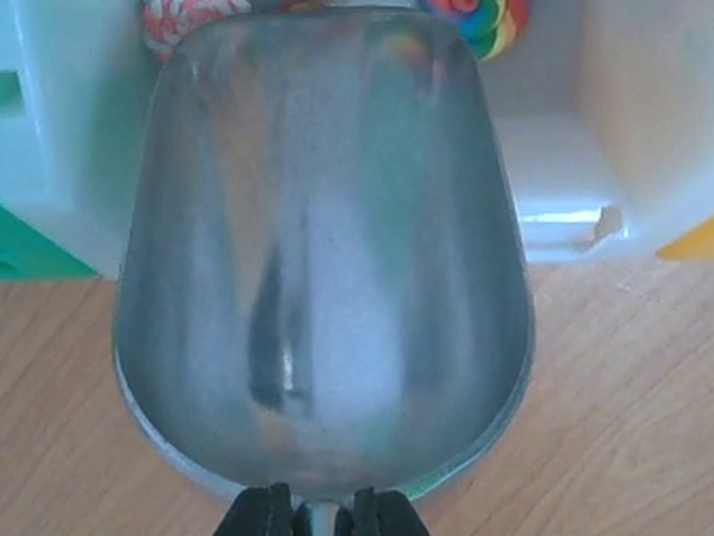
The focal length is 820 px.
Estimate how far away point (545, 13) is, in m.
0.19
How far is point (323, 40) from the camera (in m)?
0.14
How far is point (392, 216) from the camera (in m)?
0.13
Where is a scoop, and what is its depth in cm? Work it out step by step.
Pixel: (323, 321)
Endpoints: (120, 372), (526, 372)
Apparent size = 526 - 120 = 406 px
Real size: about 5.9 cm
Distance from the camera = focal length * real size / apparent size = 820 * 5.9 / 406 = 11.9 cm
